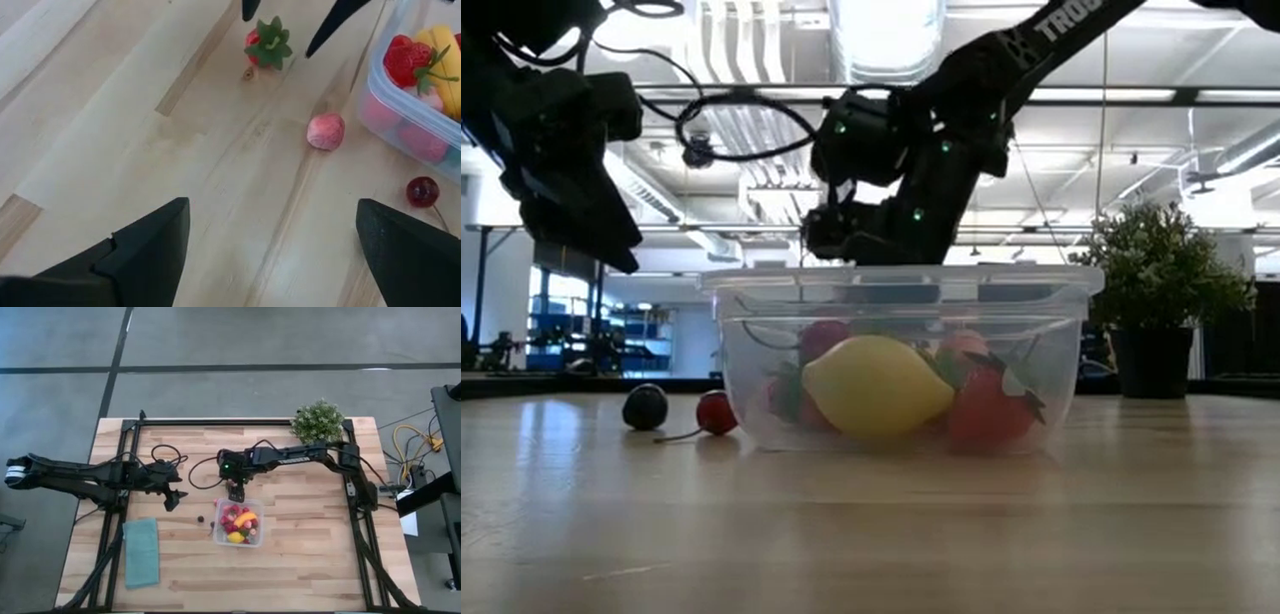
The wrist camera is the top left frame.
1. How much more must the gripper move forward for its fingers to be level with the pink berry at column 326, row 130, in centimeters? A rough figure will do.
The pink berry at column 326, row 130 lies ahead of the gripper tips, along the gripper axis, by 13 centimeters.
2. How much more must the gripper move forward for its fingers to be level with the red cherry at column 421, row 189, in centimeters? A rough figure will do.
The red cherry at column 421, row 189 lies ahead of the gripper tips, along the gripper axis, by 11 centimeters.
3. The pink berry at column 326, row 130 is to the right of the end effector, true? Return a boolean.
true
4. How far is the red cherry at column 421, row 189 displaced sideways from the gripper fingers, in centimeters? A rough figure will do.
The left/right gap between the gripper fingers and the red cherry at column 421, row 189 measures 12 centimeters right.
